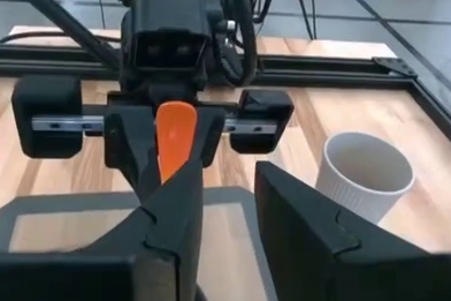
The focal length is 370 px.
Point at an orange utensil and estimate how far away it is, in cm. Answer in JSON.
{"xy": [176, 117], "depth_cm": 21.8}
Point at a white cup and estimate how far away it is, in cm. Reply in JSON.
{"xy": [381, 168], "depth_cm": 36.8}
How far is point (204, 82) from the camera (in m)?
0.252
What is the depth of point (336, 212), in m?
0.073
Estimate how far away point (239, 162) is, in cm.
47.6
